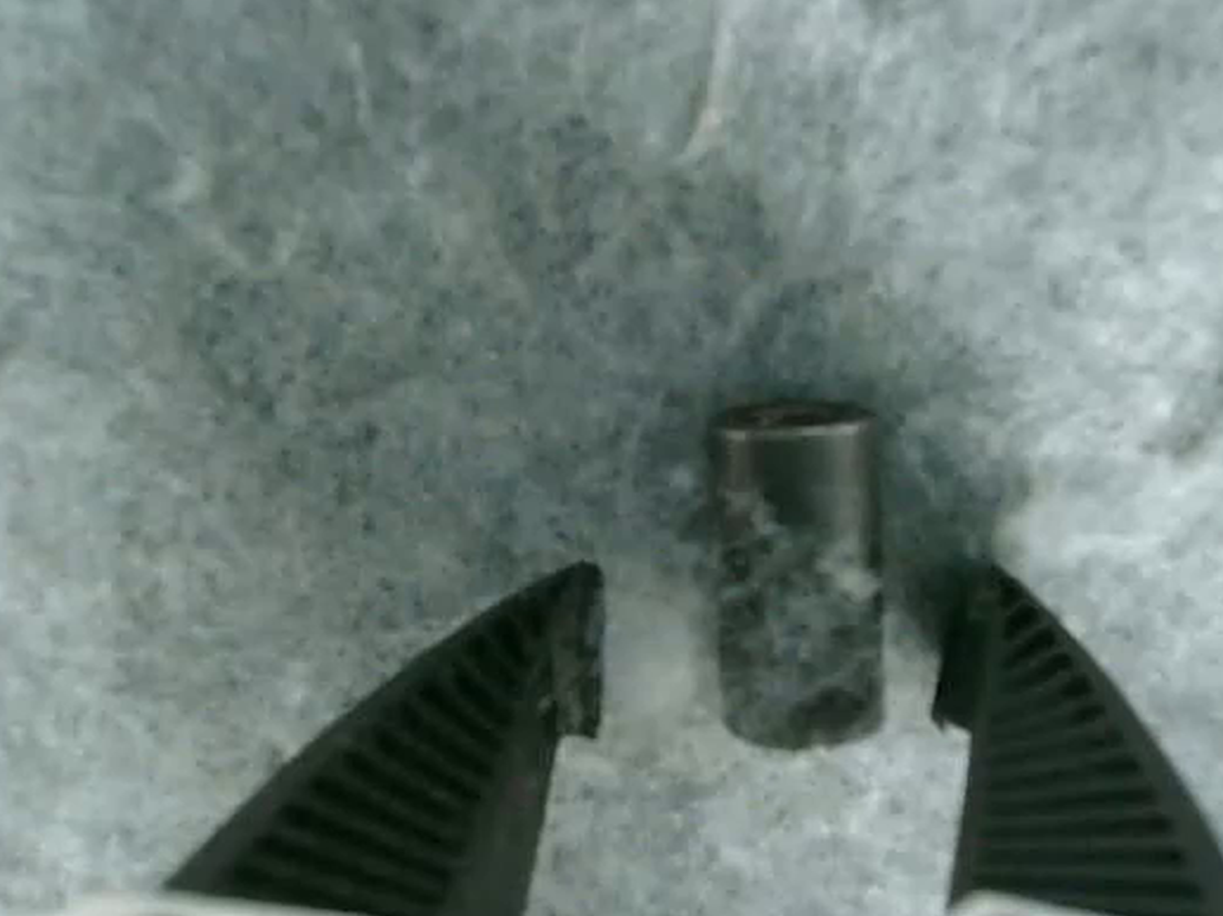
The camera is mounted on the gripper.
Q1. For a two-finger grasp, how wide is the short dark sleeve at (796, 571)?
A1. 0.7 in

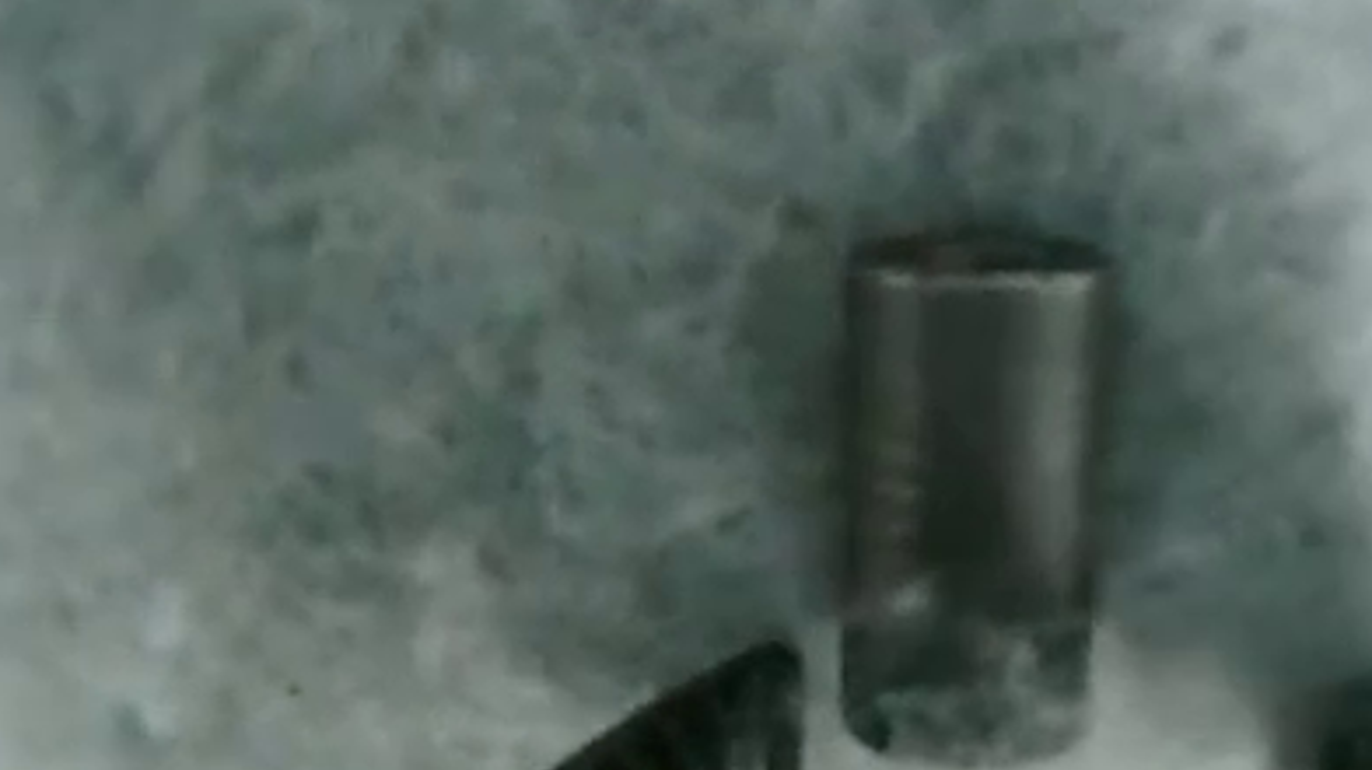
Q2. For a two-finger grasp, how wide is the dark sleeve at (971, 481)?
A2. 0.7 in

